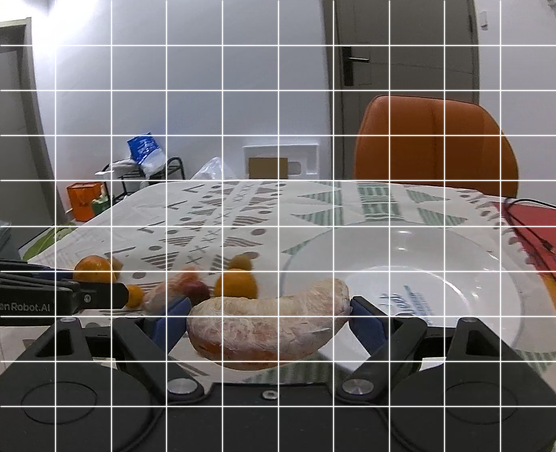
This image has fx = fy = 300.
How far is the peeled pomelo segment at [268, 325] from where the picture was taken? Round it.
12 centimetres
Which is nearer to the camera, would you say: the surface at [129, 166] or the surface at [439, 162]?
The surface at [439, 162]
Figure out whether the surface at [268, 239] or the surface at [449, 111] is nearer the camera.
The surface at [268, 239]
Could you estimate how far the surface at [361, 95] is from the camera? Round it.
153 centimetres
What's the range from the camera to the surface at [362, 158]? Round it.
69 centimetres
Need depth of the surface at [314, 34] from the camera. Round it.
143 centimetres
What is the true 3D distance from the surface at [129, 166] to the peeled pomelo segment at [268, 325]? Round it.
212 centimetres
